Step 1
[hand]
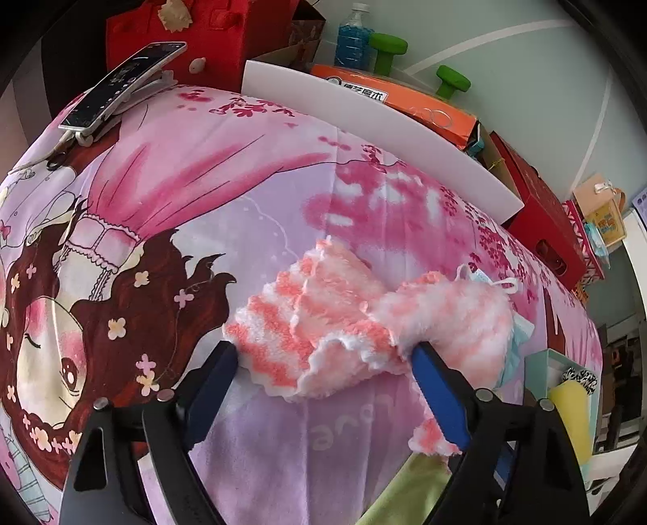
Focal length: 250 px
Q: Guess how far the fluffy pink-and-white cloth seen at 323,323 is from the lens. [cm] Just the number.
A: 11.9
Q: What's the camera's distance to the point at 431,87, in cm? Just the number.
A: 37.7
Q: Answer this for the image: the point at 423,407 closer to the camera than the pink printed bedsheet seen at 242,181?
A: Yes
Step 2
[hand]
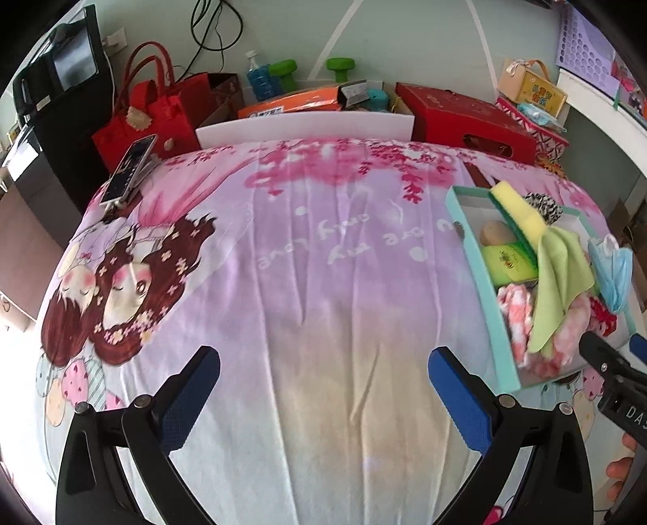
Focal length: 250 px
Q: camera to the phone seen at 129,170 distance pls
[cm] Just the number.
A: 31.0
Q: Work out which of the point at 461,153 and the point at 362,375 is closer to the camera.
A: point at 362,375
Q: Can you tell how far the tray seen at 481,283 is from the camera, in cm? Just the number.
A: 19.4
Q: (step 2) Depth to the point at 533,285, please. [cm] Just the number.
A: 17.5
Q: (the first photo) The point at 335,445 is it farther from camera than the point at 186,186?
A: No
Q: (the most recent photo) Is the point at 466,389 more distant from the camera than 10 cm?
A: No
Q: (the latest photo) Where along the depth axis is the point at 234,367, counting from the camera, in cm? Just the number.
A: 17.5
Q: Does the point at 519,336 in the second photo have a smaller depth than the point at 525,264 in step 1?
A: Yes
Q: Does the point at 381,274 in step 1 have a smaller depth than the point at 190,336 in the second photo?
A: Yes
